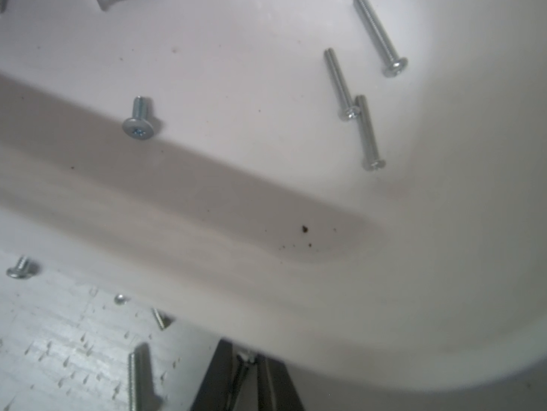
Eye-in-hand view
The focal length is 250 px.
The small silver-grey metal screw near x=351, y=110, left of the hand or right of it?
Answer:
right
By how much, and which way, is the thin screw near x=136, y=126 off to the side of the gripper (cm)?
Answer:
4.6 centimeters to the left
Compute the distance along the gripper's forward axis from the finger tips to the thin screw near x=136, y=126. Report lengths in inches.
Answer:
roughly 1.9 inches
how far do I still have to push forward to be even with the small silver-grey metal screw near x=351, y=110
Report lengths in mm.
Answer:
roughly 61 millimeters
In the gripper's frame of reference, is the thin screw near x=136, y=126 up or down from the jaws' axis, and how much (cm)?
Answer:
6.8 centimeters up
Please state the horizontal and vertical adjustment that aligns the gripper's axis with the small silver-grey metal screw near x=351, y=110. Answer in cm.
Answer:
4.9 centimeters to the right, then 7.3 centimeters up
